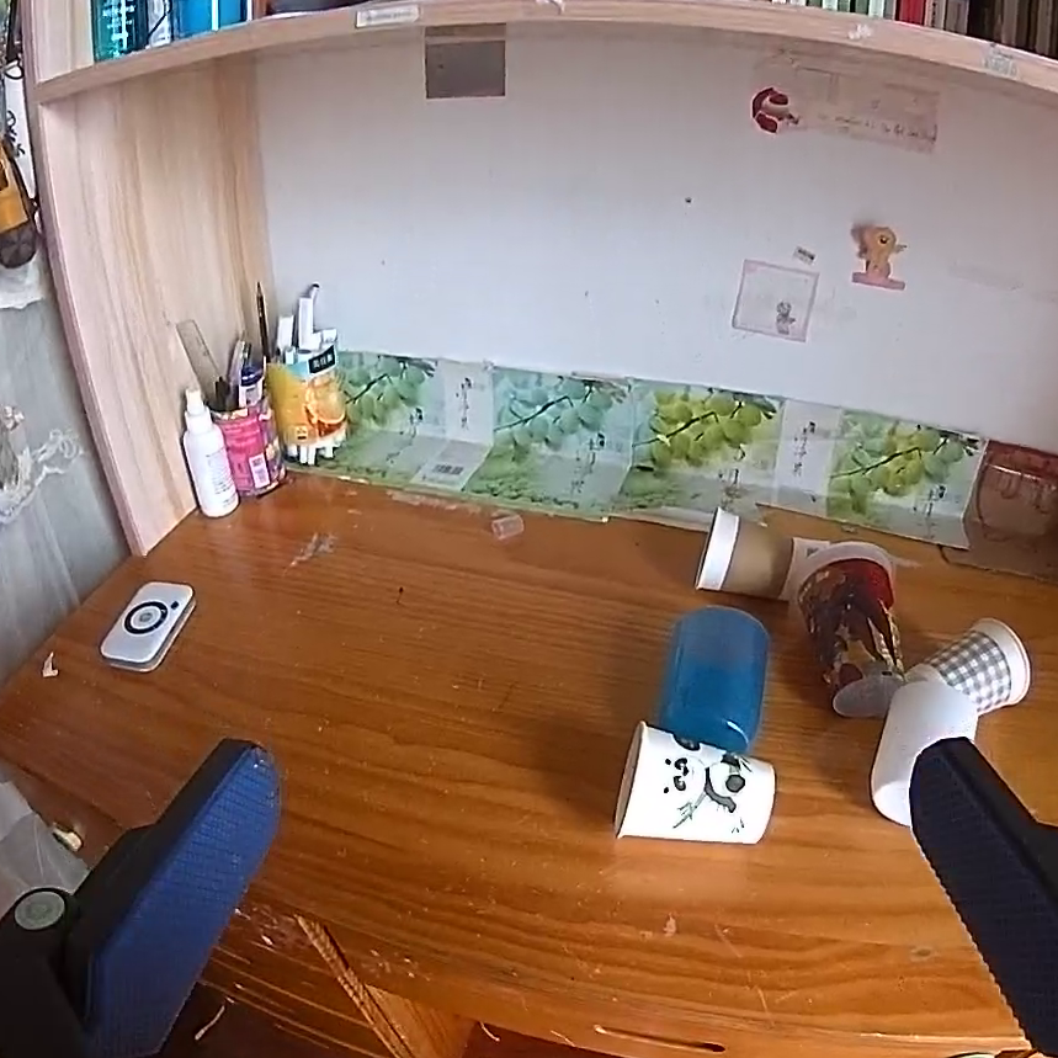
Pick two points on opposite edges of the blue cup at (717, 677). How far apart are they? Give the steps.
Actual size ≈ 7.1 cm
Opposite edges: (663, 666), (764, 688)
Size in pixels = sqrt((764 - 663)^2 + (688 - 666)^2) = 103 px
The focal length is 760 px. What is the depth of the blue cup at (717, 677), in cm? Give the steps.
Depth = focal length * actual size / size in pixels = 760 * 7.1 / 103 = 52.4 cm
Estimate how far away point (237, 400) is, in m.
0.682
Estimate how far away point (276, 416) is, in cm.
75.4
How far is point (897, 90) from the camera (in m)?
0.536
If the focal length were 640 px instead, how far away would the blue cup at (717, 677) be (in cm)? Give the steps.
Depth = focal length * actual size / size in pixels = 640 * 7.1 / 103 = 44.1 cm
